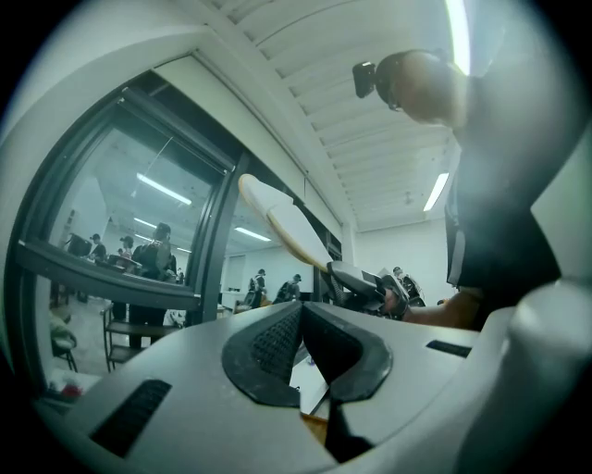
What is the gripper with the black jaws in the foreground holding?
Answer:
Nothing that can be seen
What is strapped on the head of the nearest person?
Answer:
A dark head-mounted device
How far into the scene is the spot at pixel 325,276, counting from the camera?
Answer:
18.8 cm
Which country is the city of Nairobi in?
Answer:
Nairobi is in Kenya.
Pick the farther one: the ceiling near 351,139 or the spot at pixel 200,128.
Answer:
the ceiling near 351,139
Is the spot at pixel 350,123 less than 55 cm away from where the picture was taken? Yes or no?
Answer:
no
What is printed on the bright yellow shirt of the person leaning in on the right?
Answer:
The shirt of the person on the right is dark, not bright yellow.
